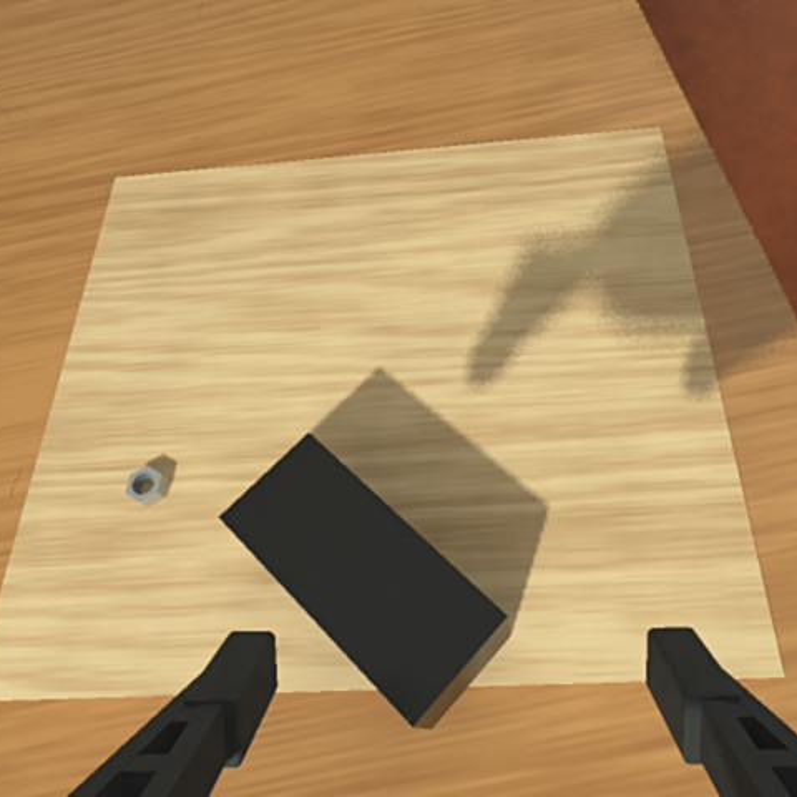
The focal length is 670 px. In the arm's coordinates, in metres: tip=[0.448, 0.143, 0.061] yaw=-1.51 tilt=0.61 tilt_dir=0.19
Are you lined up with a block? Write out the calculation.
Block: pixel (369, 581)
Going straight down, the gripper lands at: (489, 692)
Offset right in the image ≈ -0.032 m
Offset up in the image ≈ 0.028 m
Image right, in the arm's axes = (cos(yaw), sin(yaw)) = (cos(-1.51), sin(-1.51)) = (0.061, -0.998)
Image up, in the arm's axes = (-sin(yaw), cos(yaw)) = (0.998, 0.061)
Move = offset right · image right + offset up · image up = -0.032 · (0.061, -0.998) + 0.028 · (0.998, 0.061) = (0.026, 0.034) m
Target = tip + move = (0.448, 0.143) + (0.026, 0.034) = (0.474, 0.177) m
Length of the move = √(0.026² + 0.034²) = 0.043 m
Lined up (within 0.02 m)? 0.043 ≥ 0.02, so no
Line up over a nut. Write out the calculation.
Nut: pixel (138, 484)
Going straight down, the gripper lands at: (489, 692)
Offset right in the image ≈ -0.135 m
Offset up in the image ≈ 0.075 m
Image right, in the arm's axes = (cos(yaw), sin(yaw)) = (cos(-1.51), sin(-1.51)) = (0.061, -0.998)
Image up, in the arm's axes = (-sin(yaw), cos(yaw)) = (0.998, 0.061)
Move = offset right · image right + offset up · image up = -0.135 · (0.061, -0.998) + 0.075 · (0.998, 0.061) = (0.067, 0.139) m
Target = tip + move = (0.448, 0.143) + (0.067, 0.139) = (0.515, 0.282) m
Length of the move = √(0.067² + 0.139²) = 0.154 m
Already lined up (within 0.02 m)? 0.154 ≥ 0.02, so no
